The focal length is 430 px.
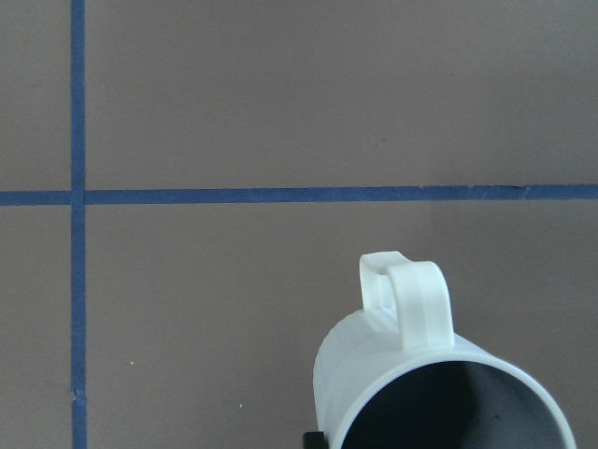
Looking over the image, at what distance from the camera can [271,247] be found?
0.966ft

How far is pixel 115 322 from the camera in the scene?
29.5 cm

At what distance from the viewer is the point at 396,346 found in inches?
7.41

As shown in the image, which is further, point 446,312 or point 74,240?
point 74,240

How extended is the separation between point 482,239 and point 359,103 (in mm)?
124

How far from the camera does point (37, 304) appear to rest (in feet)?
0.97

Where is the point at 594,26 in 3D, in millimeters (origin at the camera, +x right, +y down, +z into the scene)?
(203, -137, 296)

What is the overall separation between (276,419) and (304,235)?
0.12 meters

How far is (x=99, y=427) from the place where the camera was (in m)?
0.29

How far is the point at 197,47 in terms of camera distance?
301 mm

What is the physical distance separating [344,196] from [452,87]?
0.10 metres

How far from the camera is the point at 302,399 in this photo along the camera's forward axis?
0.952 feet

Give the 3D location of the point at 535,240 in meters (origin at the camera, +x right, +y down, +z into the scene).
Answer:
(0.158, 0.009, 0.291)

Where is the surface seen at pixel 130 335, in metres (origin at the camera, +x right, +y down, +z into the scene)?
(-0.114, 0.073, 0.294)

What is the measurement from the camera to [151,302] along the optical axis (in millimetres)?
295

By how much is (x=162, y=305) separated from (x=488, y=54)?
0.28 metres

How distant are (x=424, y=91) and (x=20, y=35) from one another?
0.28 metres

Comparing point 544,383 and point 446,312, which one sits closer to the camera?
point 446,312

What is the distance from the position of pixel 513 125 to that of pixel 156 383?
297 mm

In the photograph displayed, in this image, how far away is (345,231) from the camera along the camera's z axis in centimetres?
29.4
